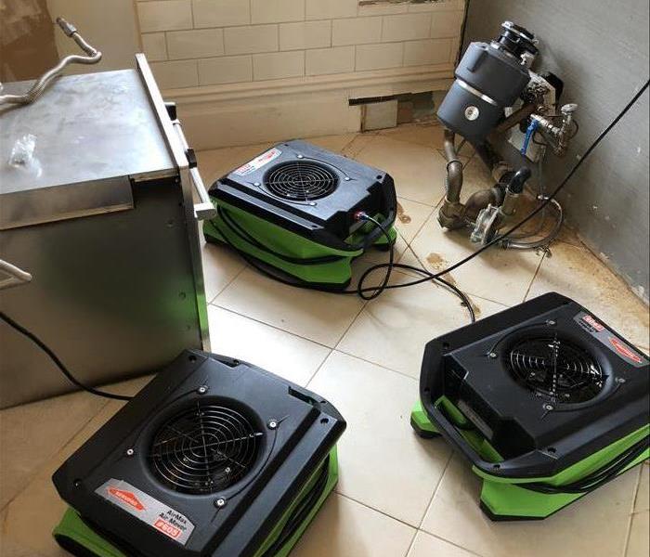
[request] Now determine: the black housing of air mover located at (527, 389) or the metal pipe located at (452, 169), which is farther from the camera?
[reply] The metal pipe
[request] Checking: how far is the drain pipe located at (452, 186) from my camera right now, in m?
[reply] 2.49 meters
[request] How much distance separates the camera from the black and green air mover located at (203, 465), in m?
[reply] 1.84 meters
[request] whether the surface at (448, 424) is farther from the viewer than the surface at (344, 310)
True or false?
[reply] False
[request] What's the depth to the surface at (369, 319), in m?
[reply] 2.30 meters
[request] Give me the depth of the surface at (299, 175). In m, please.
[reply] 2.41 meters
